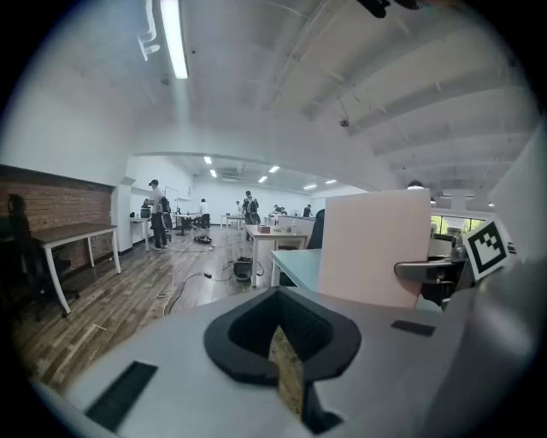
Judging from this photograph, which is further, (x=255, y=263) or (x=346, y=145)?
(x=346, y=145)

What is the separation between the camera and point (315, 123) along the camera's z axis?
2.79 metres

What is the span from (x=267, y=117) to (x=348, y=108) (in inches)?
71.77

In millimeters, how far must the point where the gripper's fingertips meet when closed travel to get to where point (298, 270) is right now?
607

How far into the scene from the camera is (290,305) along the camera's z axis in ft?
0.29

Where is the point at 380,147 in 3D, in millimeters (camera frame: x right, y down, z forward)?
(3274, -2293, 3061)

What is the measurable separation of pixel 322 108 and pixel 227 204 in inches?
202.96

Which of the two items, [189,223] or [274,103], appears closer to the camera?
[274,103]

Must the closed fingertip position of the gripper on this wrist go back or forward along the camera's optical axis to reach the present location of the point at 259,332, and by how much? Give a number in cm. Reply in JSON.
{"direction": "back", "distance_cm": 3.5}

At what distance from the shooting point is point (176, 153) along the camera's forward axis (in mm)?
2120

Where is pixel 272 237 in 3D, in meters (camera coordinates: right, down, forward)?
(-0.050, 0.222, 1.708)

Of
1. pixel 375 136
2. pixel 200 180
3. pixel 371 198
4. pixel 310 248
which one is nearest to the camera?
pixel 371 198

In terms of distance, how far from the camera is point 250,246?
3598mm

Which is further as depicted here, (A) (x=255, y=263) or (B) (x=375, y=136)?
(B) (x=375, y=136)

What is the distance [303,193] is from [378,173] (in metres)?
3.05

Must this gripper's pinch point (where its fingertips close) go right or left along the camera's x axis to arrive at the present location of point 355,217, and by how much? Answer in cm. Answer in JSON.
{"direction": "right", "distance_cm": 14.2}

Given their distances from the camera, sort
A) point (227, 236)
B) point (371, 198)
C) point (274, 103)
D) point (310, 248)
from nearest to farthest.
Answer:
1. point (371, 198)
2. point (310, 248)
3. point (274, 103)
4. point (227, 236)

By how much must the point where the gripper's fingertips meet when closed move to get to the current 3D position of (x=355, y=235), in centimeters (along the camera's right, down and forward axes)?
(14.1, -2.6, 10.8)

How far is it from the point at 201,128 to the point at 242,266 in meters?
2.83

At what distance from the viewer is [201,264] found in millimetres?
2175

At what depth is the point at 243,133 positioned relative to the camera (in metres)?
2.39

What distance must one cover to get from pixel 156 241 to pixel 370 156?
6.61 metres

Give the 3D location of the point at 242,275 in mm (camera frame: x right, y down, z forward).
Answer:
(-529, 868, 1909)

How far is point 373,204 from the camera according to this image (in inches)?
7.82

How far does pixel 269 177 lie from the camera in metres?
5.46

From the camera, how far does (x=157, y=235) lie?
2443 millimetres

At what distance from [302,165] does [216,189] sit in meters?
4.24
